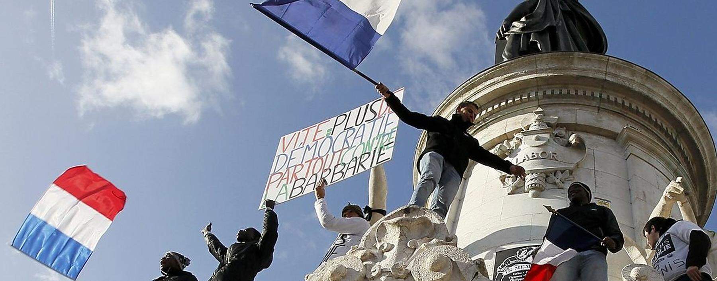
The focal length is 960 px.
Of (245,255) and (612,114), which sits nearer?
(245,255)

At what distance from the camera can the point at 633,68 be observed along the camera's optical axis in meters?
15.5

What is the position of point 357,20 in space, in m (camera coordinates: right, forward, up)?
(-0.02, 13.41, 1.68)

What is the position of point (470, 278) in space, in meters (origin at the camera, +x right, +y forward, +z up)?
(0.95, 8.18, -1.17)

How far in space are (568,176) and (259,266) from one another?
5.34 m

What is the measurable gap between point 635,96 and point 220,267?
8.17m

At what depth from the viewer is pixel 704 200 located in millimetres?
16156

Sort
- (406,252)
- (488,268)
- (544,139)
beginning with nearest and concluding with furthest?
1. (406,252)
2. (488,268)
3. (544,139)

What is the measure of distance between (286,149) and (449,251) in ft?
20.7

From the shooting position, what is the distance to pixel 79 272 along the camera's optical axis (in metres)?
12.6

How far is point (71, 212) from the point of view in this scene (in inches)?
525

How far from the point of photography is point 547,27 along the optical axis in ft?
60.4

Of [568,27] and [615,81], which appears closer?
[615,81]

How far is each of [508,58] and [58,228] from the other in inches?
347

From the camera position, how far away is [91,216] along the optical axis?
43.5 ft

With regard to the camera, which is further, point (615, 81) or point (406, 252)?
point (615, 81)

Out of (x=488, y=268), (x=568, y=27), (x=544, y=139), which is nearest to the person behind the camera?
(x=488, y=268)

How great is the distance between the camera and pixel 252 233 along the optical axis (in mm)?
10367

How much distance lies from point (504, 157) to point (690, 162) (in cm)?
368

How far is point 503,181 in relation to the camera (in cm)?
1377

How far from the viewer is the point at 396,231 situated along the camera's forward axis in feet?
29.9

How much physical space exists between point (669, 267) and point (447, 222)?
539cm

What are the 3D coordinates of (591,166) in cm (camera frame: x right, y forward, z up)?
(336, 1389, -37)
